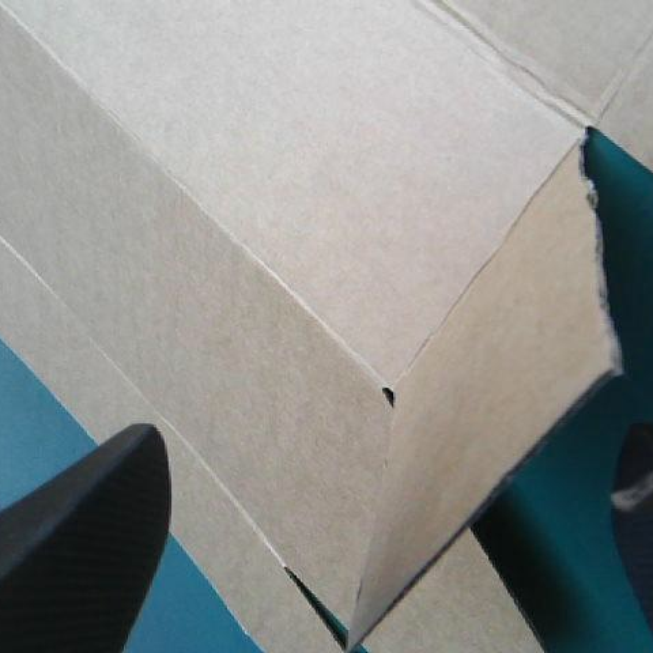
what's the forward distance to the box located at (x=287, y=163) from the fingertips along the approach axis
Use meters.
About 0.112 m.
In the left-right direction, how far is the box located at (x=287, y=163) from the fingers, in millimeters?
Something like 31 mm left.
